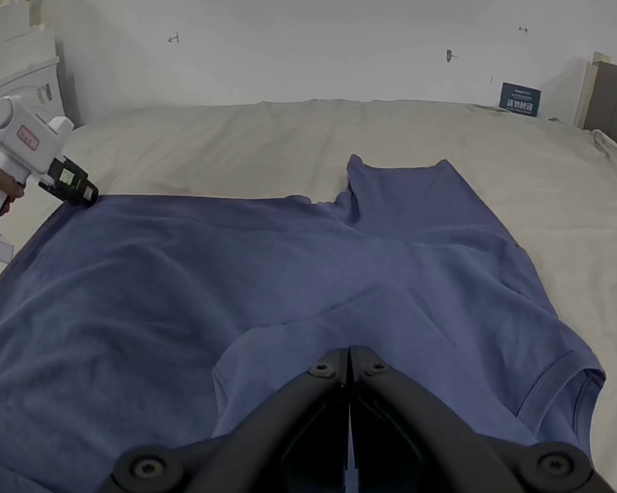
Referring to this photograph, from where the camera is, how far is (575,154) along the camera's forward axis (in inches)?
17.55

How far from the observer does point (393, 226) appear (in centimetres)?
28.5

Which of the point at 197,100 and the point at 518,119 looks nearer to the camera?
the point at 518,119

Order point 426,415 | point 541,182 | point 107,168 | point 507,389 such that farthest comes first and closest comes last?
point 107,168 > point 541,182 > point 507,389 > point 426,415

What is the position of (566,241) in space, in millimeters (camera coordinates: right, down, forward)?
(304, 0, 248)

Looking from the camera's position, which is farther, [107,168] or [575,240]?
[107,168]

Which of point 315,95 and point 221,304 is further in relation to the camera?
point 315,95

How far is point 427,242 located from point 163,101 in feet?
3.767

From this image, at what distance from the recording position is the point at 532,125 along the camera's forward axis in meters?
0.619

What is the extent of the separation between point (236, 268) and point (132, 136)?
634 millimetres

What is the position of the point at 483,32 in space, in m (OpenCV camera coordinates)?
(0.555, -0.716, 0.648)

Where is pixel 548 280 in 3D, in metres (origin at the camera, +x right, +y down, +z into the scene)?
(0.232, 0.039, 0.214)

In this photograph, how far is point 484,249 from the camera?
0.246 m

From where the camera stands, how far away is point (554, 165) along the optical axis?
403mm

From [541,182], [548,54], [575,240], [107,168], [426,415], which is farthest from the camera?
[548,54]

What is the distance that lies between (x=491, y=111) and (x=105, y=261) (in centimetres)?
102.5

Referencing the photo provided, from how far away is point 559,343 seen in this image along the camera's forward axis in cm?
14.5

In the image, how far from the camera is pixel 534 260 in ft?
0.773

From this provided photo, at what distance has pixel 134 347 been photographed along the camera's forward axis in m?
0.196

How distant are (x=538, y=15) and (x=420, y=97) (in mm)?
572

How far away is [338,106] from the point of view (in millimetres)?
738

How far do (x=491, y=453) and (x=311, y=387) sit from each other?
2.10 inches

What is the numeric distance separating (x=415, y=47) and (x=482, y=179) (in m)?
0.668
